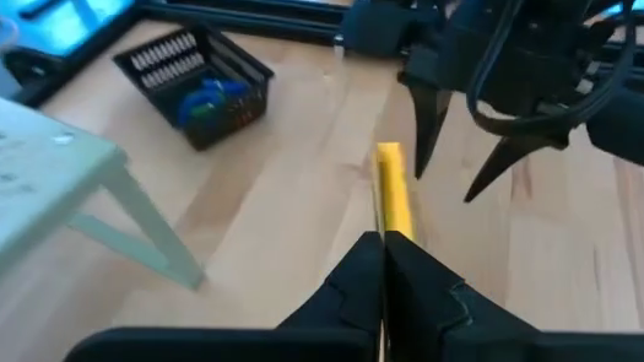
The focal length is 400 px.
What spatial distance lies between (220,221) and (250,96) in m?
0.133

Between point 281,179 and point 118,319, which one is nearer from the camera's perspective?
point 118,319

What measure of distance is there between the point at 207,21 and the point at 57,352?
1.434 ft

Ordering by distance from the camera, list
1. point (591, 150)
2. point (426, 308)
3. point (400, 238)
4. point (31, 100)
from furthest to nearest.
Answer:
point (31, 100)
point (591, 150)
point (400, 238)
point (426, 308)

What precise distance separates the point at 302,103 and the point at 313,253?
0.191 meters

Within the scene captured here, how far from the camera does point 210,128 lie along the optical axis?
40.1cm

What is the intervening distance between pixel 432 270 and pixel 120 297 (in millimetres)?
308

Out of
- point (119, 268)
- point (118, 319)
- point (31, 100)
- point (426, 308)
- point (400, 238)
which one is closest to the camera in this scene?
point (426, 308)

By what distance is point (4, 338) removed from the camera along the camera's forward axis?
0.997 feet

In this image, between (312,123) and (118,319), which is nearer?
(118,319)

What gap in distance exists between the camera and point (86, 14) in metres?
2.369

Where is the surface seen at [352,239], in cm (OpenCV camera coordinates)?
(2.6, 5.0, 33.6)

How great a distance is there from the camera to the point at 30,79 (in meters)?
0.503

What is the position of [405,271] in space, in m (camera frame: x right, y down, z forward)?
(0.017, 0.018, 0.079)

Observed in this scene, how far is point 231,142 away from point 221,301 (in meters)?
0.172

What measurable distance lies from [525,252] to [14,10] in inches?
119.85

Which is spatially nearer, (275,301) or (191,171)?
(275,301)

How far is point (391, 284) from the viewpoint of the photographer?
8.7cm

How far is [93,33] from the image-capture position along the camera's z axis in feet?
1.753

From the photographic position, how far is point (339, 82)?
471 millimetres

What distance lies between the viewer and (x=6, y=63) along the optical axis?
1.627ft

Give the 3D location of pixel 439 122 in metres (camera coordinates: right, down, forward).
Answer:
(0.078, -0.039, 0.260)

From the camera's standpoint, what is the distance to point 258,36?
546mm
